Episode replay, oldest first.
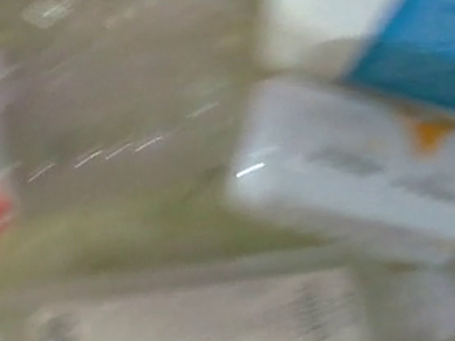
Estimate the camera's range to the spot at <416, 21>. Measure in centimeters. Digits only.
29.8

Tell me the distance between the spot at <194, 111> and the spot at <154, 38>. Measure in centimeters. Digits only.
5.2

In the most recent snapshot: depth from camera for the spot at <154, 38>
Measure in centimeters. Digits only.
36.9

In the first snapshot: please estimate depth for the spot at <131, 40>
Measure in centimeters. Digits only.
36.6

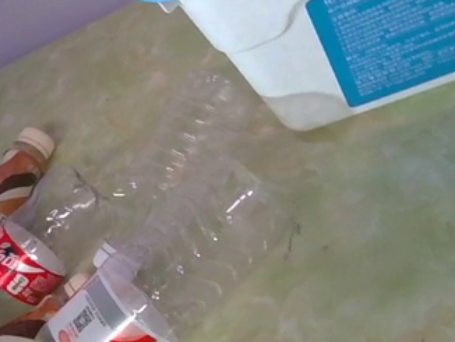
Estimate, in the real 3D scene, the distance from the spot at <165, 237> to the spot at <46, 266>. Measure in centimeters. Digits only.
9.0

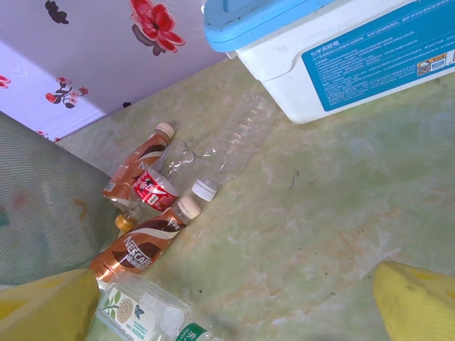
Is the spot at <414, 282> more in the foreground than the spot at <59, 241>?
yep

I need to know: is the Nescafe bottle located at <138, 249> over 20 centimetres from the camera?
yep

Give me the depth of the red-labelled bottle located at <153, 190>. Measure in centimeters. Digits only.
38.7

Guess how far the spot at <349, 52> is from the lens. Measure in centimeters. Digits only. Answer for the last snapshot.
26.5

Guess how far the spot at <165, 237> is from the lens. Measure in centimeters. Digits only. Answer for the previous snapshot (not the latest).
37.8

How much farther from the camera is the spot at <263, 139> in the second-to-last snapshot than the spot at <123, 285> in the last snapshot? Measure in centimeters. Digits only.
7.9

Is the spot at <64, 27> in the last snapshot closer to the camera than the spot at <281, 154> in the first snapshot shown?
nope

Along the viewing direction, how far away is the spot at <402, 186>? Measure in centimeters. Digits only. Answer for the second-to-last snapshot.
33.9

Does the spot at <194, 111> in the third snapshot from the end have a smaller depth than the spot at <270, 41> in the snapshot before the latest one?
nope

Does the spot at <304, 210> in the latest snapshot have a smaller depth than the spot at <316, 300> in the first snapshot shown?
nope

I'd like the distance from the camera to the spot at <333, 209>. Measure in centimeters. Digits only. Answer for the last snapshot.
30.0

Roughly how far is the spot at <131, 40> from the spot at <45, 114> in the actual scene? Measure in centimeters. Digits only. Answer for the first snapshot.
6.8

